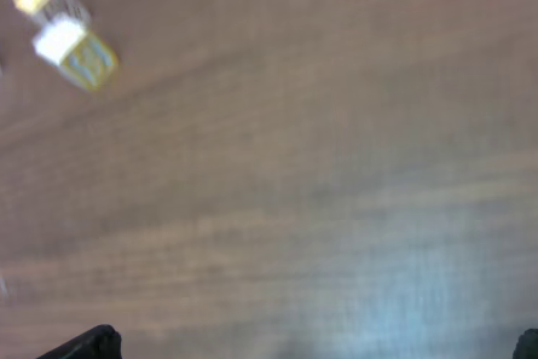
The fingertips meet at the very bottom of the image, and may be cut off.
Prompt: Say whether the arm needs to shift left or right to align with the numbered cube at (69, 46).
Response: left

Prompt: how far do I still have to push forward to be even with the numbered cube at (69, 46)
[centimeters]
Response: 19.3 cm

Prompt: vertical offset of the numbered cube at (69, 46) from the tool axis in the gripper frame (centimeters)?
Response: up 6.0 cm

